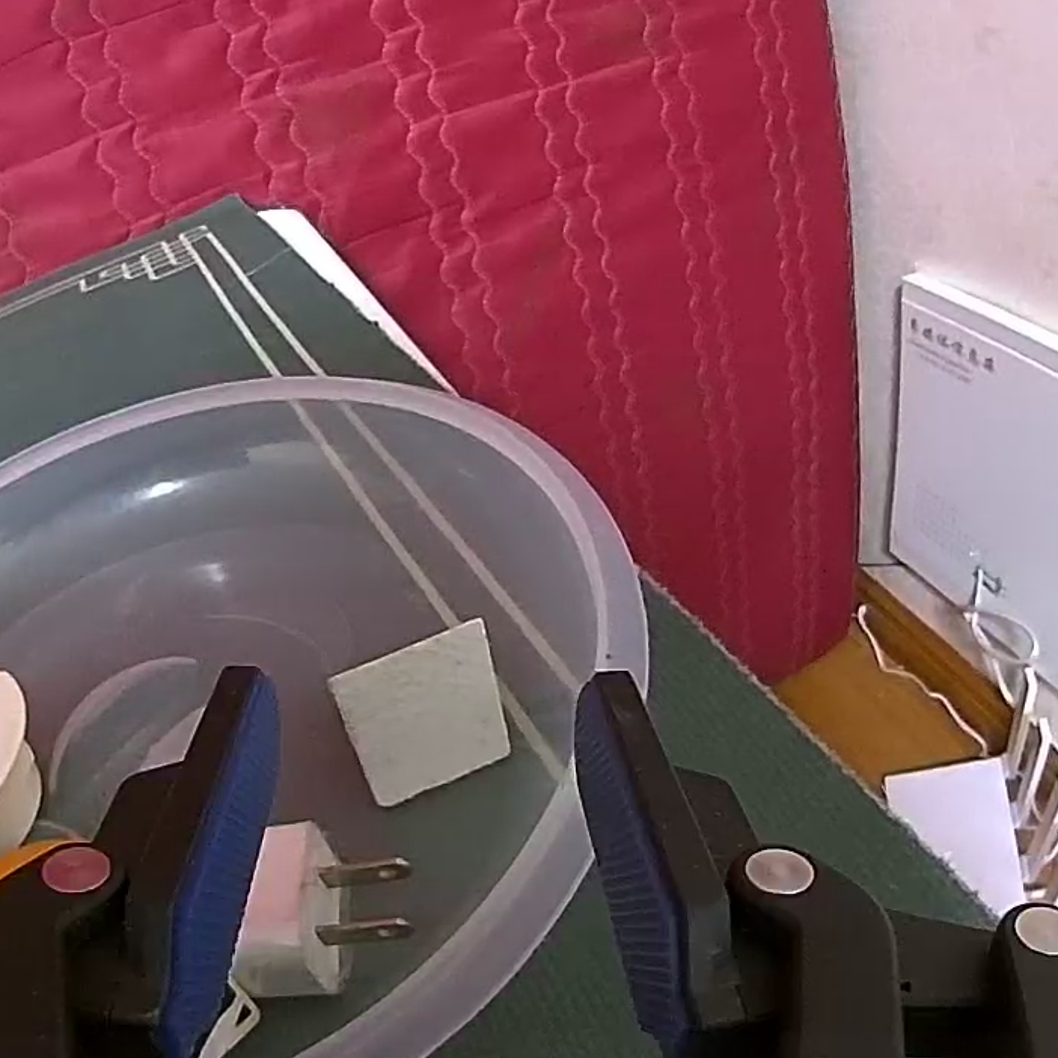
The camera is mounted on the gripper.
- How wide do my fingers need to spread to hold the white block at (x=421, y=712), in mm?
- 29 mm
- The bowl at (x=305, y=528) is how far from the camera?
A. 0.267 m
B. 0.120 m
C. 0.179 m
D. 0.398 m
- A. 0.267 m
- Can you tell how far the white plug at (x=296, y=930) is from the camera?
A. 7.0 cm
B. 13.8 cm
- B. 13.8 cm
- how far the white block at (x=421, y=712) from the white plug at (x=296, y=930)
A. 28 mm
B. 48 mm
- B. 48 mm
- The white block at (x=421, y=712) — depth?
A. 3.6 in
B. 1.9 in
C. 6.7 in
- C. 6.7 in
